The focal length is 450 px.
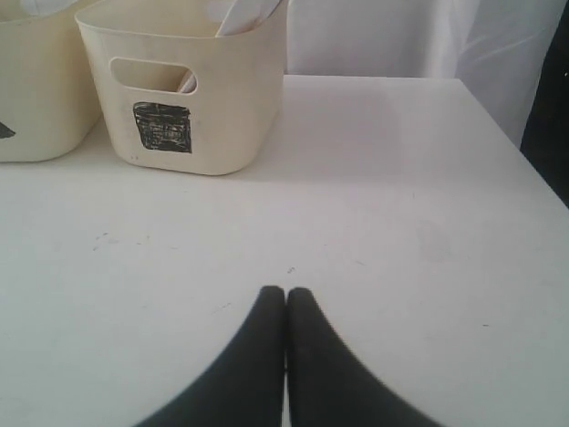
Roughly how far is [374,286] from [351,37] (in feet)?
1.642

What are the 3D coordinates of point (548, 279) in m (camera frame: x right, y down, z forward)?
(0.208, 0.052, 0.361)

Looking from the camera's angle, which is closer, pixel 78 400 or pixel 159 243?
pixel 78 400

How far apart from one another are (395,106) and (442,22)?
183 millimetres

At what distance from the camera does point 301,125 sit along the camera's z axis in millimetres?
578

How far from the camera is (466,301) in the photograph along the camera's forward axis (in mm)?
341

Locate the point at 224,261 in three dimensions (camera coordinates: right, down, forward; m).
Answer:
(-0.049, 0.039, 0.369)

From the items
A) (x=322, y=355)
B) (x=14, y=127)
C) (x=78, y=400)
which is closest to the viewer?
(x=322, y=355)

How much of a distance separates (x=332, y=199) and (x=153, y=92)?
198mm

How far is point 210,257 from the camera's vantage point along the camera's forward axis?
0.373 metres

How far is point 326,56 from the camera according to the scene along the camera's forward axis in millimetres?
737

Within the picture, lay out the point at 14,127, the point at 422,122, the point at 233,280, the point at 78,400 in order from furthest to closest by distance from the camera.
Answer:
the point at 422,122
the point at 14,127
the point at 233,280
the point at 78,400

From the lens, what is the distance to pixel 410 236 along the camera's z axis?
15.75 inches

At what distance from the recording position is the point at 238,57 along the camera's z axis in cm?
39.7

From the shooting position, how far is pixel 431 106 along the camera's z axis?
2.082 feet

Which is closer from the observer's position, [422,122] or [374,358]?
[374,358]

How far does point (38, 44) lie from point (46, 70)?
0.090 ft

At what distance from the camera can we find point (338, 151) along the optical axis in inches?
20.58

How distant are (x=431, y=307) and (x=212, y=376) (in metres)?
0.288

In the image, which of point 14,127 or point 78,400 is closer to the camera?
point 78,400

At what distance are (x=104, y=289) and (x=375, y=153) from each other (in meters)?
0.325

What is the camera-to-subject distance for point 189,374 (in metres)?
0.286

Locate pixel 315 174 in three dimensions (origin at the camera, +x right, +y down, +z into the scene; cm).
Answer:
(3.4, -4.2, 48.1)
